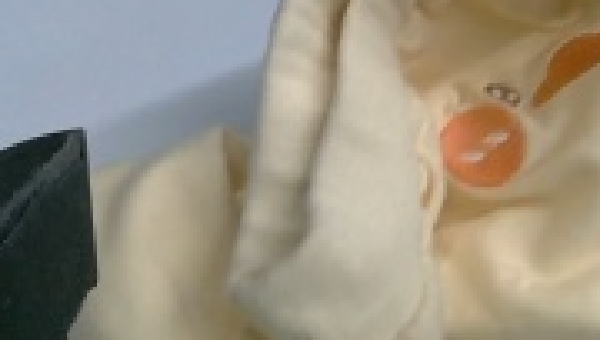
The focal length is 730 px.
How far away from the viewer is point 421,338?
15.4 centimetres

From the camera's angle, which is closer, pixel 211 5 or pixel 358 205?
pixel 358 205

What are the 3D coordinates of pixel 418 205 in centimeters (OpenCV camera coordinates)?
(2.7, 0.8, 16.9)

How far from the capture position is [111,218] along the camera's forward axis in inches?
7.67

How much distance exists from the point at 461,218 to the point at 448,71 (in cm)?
4.3

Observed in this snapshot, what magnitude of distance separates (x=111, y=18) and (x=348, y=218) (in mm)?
184

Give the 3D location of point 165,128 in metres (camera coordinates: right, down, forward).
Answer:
(-0.049, -0.016, 0.265)

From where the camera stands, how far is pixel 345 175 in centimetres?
16.3

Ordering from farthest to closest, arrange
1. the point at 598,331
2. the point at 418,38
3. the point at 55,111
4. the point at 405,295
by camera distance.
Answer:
the point at 55,111
the point at 418,38
the point at 598,331
the point at 405,295

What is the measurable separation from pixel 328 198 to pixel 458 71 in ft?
0.232

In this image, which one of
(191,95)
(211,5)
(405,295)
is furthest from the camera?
(211,5)

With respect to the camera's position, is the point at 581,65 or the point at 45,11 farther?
the point at 45,11

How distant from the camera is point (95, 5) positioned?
0.988 ft

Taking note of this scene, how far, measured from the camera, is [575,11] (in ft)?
0.679

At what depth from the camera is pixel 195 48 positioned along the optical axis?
300 millimetres

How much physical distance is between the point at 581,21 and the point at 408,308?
108mm

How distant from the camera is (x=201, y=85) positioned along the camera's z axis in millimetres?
286

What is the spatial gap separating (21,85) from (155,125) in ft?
0.163

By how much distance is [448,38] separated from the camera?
0.207 metres

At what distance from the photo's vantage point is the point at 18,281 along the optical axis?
0.247 feet

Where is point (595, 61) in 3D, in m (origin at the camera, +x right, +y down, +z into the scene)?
(0.084, -0.031, 0.204)

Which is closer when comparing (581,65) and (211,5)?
(581,65)
